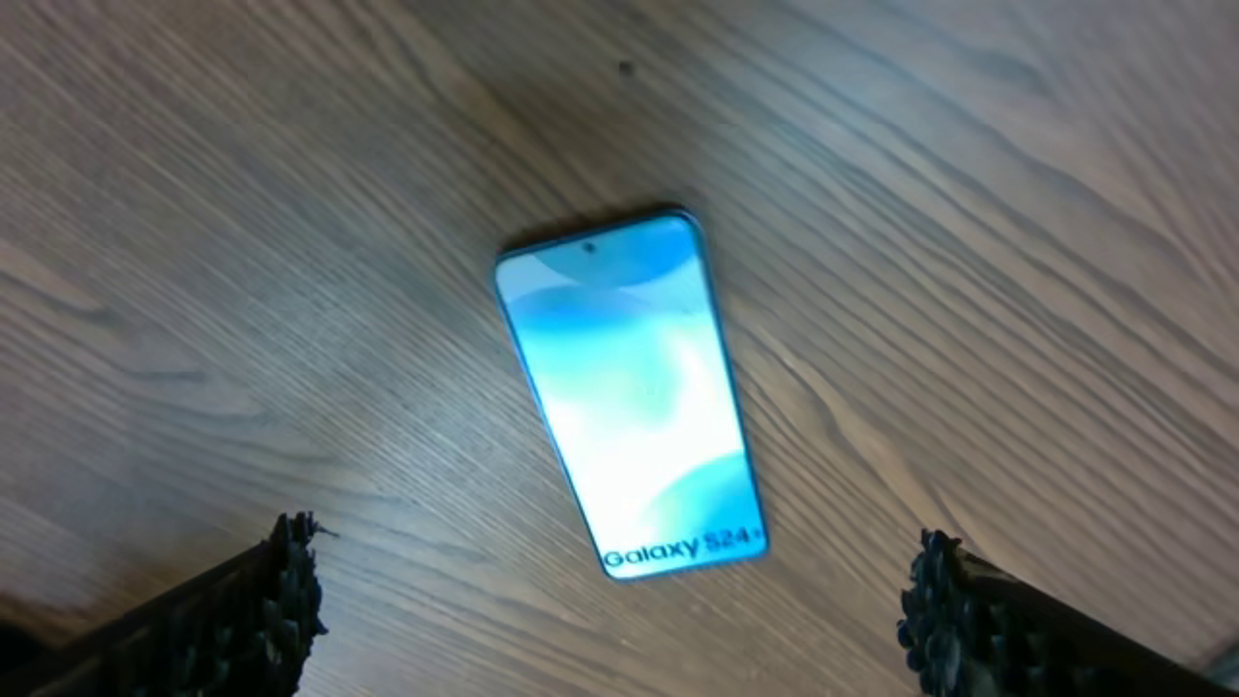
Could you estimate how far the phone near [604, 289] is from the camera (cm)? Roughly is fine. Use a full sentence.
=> The phone near [604, 289] sits 22 cm from the camera.
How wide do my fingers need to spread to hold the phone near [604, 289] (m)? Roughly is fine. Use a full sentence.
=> In reality, the phone near [604, 289] is 0.07 m wide.
